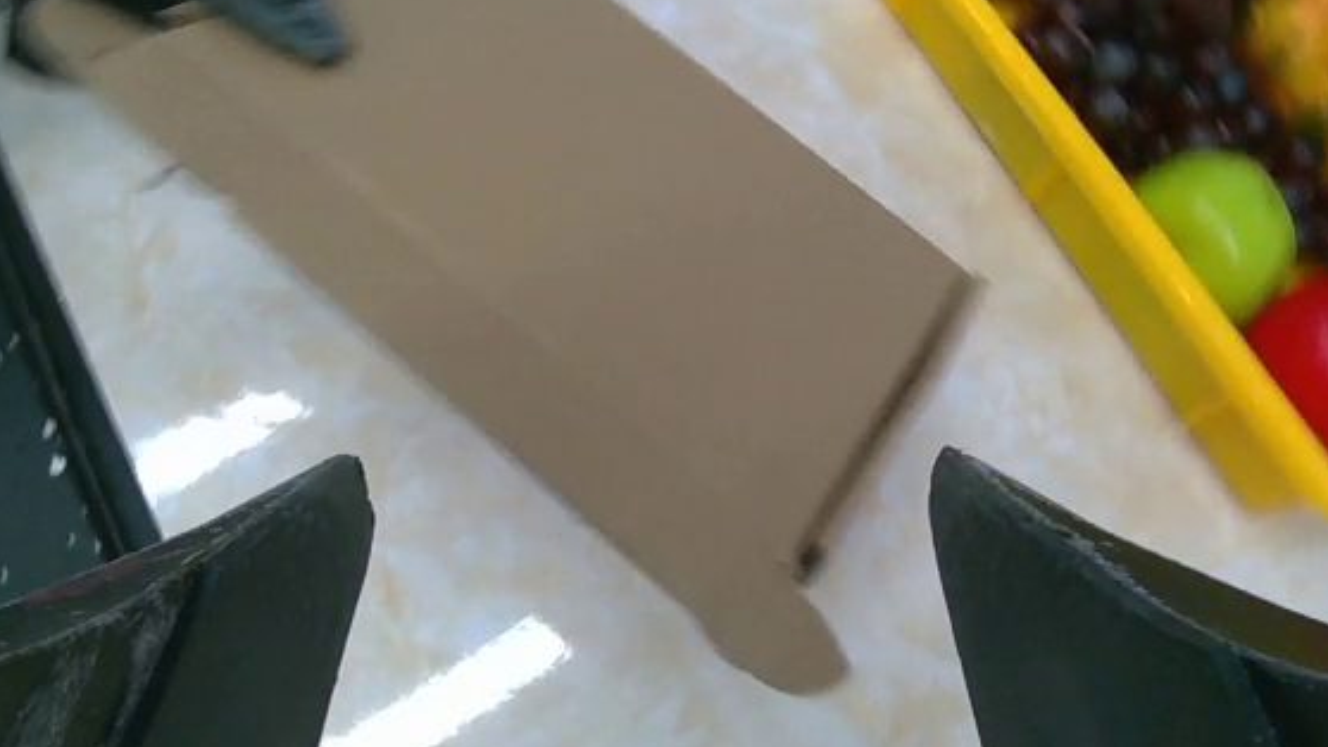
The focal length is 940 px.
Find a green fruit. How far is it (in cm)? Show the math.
Pixel: (1212, 198)
Edge pixels: (1180, 155), (1280, 288)
Size in pixels = sqrt((1280 - 1180)**2 + (288 - 155)**2) = 166 px
True size ~ 6.8 cm
Distance from the camera = focal length * true size / size in pixels = 940 * 6.8 / 166 = 38.5 cm
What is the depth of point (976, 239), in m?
0.438
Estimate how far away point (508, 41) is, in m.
0.266
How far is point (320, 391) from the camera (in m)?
0.389
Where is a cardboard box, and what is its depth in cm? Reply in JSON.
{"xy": [624, 272], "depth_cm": 23.0}
